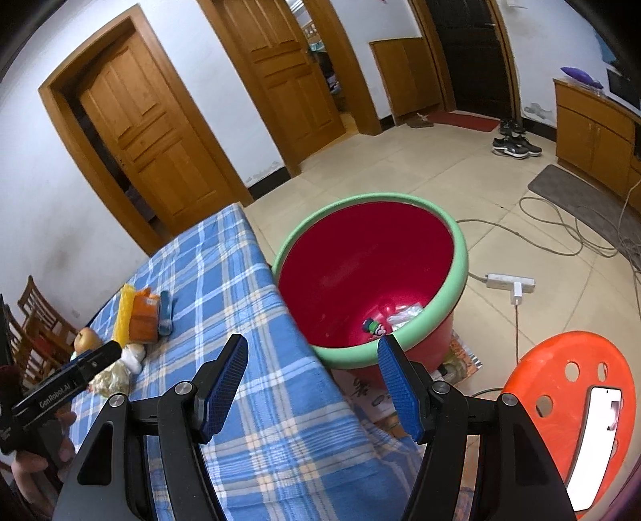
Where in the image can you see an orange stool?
(561, 385)

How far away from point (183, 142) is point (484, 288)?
213.0 centimetres

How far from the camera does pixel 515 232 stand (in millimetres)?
773

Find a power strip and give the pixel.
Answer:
[509, 283]

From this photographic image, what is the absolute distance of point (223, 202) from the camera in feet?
6.50

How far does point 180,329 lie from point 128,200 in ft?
6.41

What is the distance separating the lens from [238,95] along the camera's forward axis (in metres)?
1.35

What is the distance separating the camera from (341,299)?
1.470ft

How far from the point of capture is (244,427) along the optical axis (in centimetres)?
17.0

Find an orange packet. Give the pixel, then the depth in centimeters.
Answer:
[144, 313], 26.3 centimeters

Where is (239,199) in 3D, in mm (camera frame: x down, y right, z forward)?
(-593, -597, 1839)

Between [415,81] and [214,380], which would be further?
[415,81]

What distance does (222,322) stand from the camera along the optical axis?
26.3cm

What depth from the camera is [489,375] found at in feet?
1.71

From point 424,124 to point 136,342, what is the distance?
2.40m

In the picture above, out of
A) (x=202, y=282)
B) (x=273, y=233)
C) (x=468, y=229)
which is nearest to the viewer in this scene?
(x=202, y=282)

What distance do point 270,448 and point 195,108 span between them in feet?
6.13

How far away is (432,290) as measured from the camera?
39.2cm

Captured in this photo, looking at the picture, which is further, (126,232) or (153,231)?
(153,231)

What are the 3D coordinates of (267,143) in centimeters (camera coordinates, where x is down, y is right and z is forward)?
(-98.1, -36.2, 165.5)
